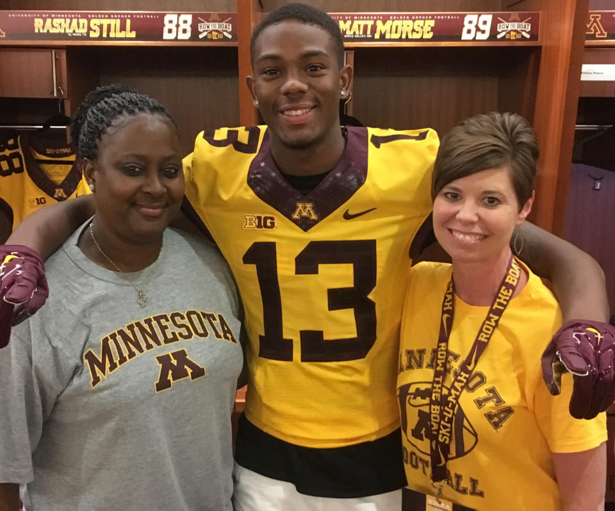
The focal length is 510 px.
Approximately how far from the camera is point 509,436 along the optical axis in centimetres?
84

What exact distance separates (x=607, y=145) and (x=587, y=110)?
15 centimetres

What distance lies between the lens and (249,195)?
106 cm

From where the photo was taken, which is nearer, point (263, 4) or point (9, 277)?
point (9, 277)

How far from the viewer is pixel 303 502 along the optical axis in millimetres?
1057

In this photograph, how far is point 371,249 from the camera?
3.40 feet

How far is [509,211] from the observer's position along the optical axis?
834 mm

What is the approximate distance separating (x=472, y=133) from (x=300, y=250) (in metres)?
0.40

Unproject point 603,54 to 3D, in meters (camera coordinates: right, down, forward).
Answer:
(0.95, -0.65, 1.64)

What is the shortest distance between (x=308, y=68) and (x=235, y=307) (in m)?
0.51

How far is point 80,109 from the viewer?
0.97m

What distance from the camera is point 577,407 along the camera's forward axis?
694 millimetres

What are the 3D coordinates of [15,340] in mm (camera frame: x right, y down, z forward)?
(-457, 132, 796)

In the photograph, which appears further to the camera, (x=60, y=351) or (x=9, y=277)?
(x=60, y=351)

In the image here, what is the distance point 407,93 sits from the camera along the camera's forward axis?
6.49 feet

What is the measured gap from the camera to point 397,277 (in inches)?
41.6

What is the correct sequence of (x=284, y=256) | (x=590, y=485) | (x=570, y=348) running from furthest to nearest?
(x=284, y=256) > (x=590, y=485) > (x=570, y=348)

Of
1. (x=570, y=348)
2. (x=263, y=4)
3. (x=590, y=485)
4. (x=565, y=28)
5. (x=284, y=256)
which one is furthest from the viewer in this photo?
(x=263, y=4)

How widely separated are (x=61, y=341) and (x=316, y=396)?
491mm

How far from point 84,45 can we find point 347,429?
56.7 inches

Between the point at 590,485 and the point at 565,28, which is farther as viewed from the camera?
the point at 565,28

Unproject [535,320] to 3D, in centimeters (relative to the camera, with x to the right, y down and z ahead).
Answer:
(38, 11, 85)

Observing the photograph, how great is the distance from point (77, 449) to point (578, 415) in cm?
79
